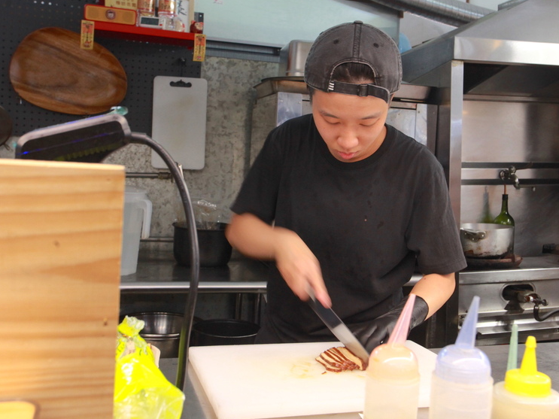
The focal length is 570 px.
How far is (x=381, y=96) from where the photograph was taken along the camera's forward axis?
139 cm

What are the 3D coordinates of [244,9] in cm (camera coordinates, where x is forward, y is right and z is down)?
(322, -19, -113)

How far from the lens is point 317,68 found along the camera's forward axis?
1.43 m

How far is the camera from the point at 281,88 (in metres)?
2.71

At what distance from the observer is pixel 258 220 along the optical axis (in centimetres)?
169

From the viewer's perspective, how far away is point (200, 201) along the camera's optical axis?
301 centimetres

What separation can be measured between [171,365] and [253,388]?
25 cm

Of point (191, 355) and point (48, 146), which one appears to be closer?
point (48, 146)

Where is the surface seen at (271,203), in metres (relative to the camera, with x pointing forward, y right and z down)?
(1.74, -0.02, -0.02)

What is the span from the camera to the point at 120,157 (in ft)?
9.95

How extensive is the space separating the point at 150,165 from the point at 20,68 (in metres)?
0.77

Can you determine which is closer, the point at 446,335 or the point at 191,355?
the point at 191,355

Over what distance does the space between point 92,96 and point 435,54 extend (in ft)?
5.63

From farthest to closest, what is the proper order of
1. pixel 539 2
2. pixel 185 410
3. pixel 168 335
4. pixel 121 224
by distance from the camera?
pixel 539 2 > pixel 168 335 > pixel 185 410 > pixel 121 224

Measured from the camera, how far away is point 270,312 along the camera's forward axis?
179 centimetres

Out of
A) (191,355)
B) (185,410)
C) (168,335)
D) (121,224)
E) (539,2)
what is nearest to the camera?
(121,224)

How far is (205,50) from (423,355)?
219cm

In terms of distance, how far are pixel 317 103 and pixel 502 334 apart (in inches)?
65.5

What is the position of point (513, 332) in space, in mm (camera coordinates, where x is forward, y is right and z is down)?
(720, 297, 156)

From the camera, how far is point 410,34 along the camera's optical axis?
363 cm

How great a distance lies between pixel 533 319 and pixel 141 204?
191cm

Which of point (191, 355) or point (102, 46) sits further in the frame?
point (102, 46)

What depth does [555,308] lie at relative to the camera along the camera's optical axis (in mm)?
2653
